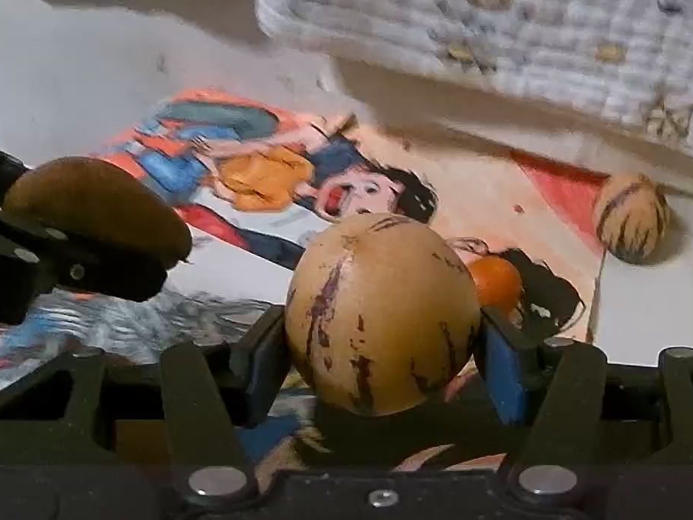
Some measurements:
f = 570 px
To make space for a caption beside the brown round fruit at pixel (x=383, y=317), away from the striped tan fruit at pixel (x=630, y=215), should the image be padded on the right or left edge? Left
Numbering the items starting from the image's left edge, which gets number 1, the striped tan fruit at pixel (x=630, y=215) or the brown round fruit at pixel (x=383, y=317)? The brown round fruit
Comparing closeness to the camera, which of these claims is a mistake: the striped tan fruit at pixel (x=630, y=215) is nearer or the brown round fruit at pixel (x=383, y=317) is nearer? The striped tan fruit is nearer
